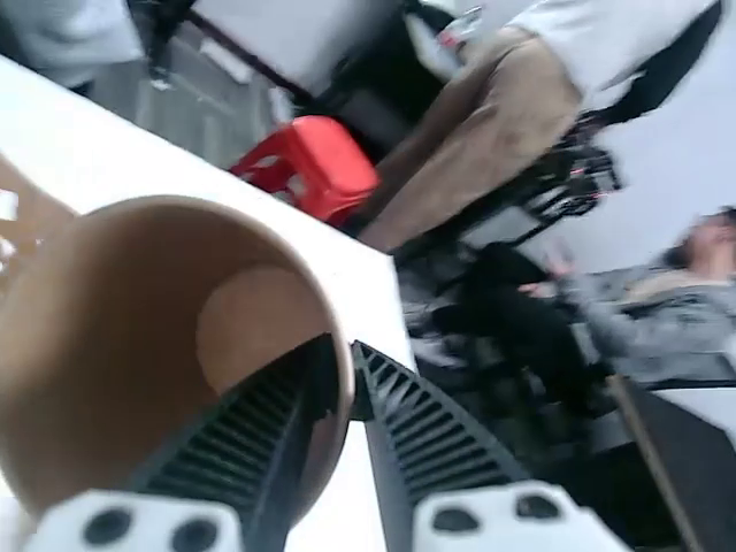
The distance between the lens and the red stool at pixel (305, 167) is one hundred thirty-eight centimetres.
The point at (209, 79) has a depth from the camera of one hundred eighty-two centimetres.
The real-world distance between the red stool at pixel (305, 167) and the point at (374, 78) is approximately eighty-seven centimetres.
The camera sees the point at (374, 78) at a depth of two hundred seven centimetres.
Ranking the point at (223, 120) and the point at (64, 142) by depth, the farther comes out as the point at (223, 120).
